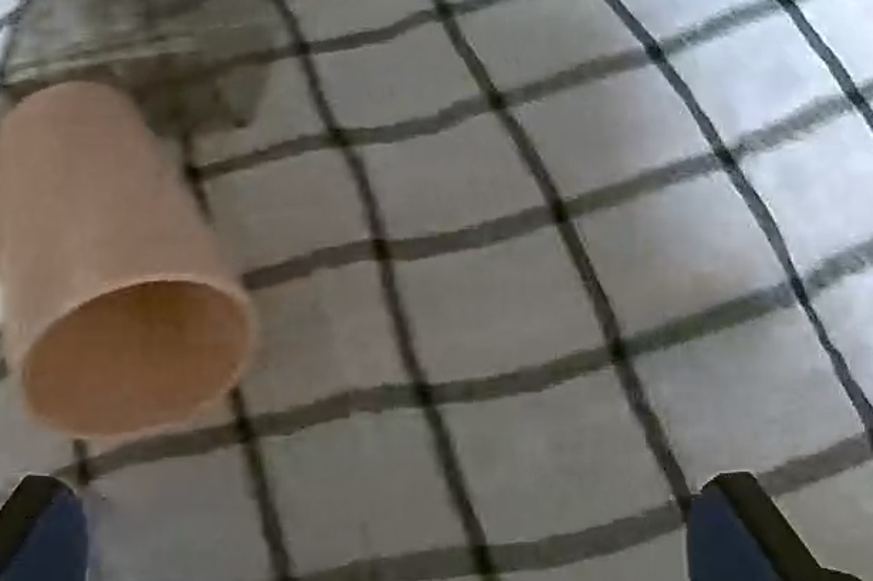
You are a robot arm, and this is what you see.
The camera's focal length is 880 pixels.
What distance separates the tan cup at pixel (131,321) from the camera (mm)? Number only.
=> 272
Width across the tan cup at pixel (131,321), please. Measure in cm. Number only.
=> 6.2
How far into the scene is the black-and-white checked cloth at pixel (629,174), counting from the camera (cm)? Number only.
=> 27.9
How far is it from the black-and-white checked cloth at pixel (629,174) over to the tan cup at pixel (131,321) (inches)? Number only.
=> 6.6
